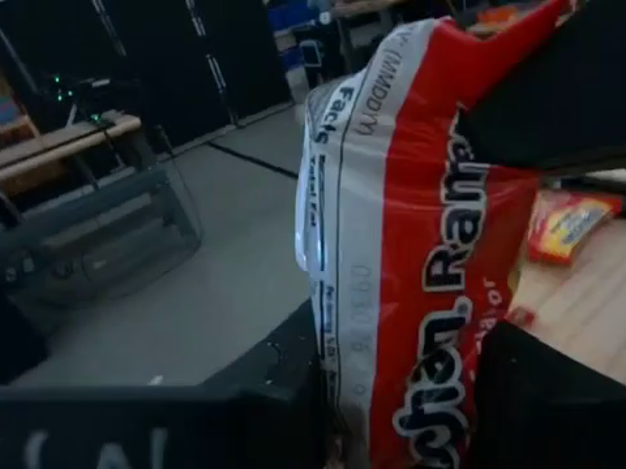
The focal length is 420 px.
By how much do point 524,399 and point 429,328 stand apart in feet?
0.061

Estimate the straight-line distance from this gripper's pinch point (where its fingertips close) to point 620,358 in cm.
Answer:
38.8

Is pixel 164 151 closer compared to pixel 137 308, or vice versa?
pixel 137 308

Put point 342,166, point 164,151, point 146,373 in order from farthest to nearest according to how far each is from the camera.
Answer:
point 164,151 → point 146,373 → point 342,166

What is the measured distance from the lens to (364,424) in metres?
0.076

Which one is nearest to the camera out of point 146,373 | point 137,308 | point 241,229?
point 146,373

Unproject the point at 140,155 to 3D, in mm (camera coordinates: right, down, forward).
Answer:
(-941, -433, 2416)

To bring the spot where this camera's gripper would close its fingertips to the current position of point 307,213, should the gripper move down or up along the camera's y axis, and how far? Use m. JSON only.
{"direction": "up", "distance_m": 0.024}

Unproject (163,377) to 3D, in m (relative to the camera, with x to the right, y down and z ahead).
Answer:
(-0.636, 0.615, 1.871)

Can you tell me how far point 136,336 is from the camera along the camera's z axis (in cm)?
220.2

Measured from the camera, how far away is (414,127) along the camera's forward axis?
0.228ft

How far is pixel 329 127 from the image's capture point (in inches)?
2.83

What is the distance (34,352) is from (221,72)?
294.4 centimetres

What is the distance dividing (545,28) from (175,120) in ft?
14.186

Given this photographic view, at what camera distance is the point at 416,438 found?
0.076 metres

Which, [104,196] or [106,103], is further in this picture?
[106,103]

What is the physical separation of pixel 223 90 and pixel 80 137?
2183 mm

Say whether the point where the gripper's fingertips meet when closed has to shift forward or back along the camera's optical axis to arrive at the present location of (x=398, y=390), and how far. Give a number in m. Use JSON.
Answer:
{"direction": "back", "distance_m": 0.034}

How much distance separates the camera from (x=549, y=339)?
41.3 centimetres

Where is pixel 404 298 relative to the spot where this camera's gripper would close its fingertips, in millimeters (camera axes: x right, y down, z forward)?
(-5, -9, -36)

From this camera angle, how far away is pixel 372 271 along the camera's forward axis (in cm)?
7.2

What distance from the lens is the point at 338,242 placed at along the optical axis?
73mm

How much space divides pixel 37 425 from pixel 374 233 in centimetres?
5.0

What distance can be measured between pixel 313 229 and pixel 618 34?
0.059 m

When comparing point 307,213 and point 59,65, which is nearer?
point 307,213

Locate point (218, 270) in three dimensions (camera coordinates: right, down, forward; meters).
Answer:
(-0.545, 0.211, 2.535)

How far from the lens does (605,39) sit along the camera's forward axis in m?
0.063
